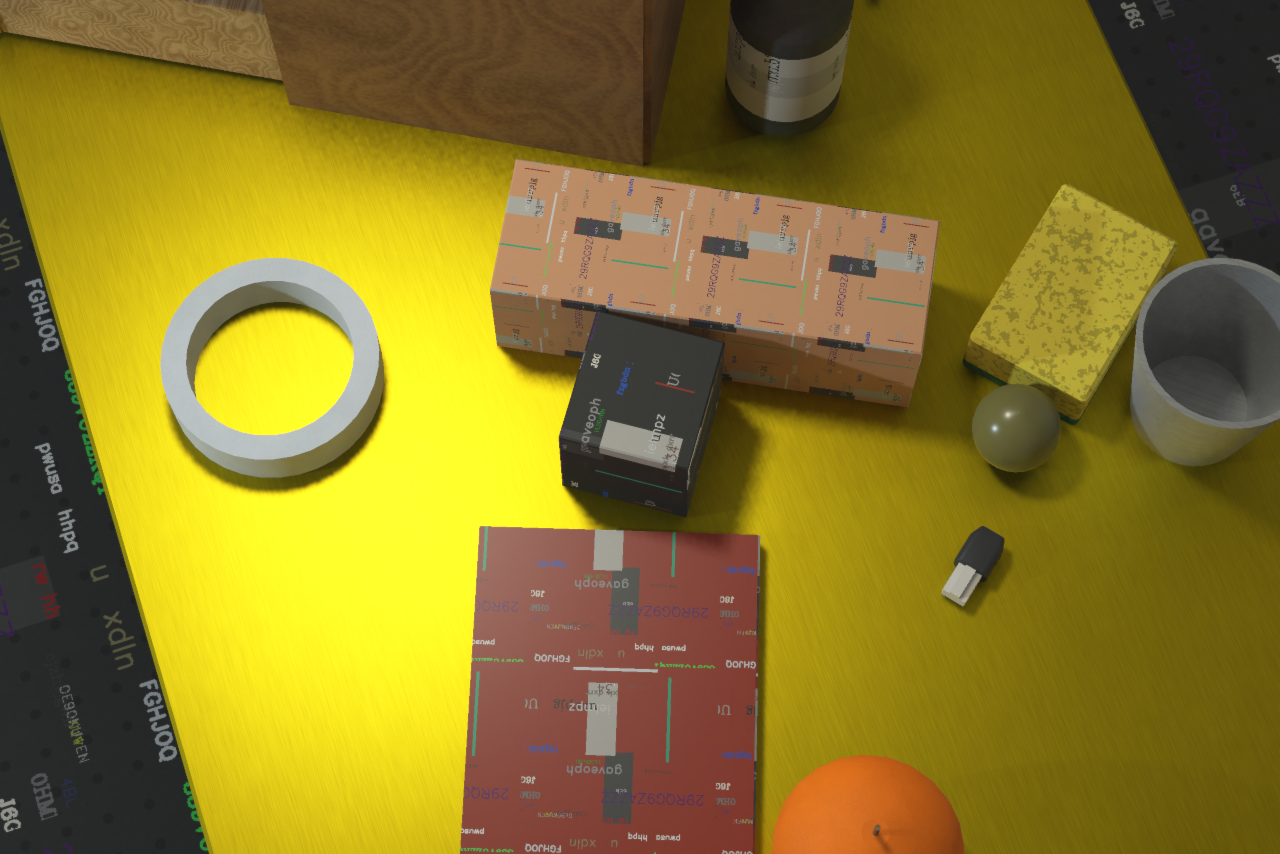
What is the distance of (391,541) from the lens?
1.138 m

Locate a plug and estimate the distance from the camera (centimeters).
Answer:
(974,564), 112.2 centimeters

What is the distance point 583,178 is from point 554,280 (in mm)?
52

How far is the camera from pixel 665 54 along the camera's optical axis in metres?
1.178

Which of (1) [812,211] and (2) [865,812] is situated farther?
(1) [812,211]

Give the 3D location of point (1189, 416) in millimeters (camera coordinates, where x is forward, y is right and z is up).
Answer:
(1075, 234, 4)

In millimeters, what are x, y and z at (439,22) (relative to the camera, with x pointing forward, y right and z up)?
(1114, -88, 179)

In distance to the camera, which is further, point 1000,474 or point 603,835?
point 1000,474

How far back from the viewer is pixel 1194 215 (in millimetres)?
2114

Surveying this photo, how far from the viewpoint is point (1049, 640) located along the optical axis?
3.681ft

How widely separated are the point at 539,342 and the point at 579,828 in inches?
8.90

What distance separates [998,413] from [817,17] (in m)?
0.194

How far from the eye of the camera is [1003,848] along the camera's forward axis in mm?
1089

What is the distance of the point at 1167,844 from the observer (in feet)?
3.574

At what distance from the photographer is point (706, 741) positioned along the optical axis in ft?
3.588

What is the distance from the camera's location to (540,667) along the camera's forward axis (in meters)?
1.105

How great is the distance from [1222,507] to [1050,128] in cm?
20.4
